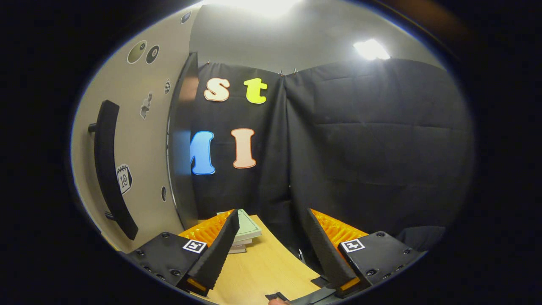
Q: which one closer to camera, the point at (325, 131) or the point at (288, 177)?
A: The point at (325, 131)
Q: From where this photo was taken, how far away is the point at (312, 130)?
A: 82.5 centimeters
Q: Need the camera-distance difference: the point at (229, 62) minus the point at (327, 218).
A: 72.1 centimeters
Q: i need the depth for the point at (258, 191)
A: 94.2 centimeters
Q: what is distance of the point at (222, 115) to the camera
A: 79.0 centimeters
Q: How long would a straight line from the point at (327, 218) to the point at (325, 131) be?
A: 74.3 centimeters
